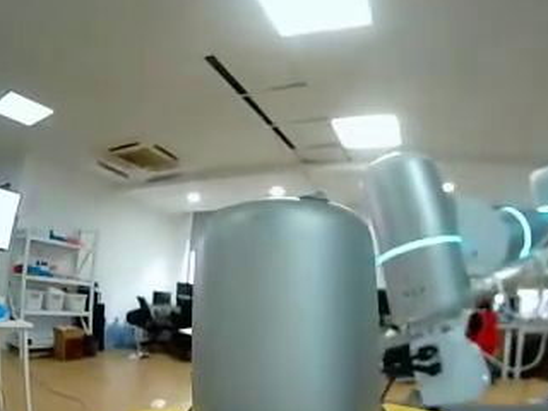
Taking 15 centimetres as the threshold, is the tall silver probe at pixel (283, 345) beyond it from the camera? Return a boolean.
false
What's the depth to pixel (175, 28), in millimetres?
2173 millimetres
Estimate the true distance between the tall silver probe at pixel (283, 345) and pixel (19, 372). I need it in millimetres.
3945 millimetres
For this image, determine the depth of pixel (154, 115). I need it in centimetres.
335.1 centimetres
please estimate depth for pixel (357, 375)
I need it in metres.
0.077 metres
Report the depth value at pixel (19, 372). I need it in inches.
104.8 inches
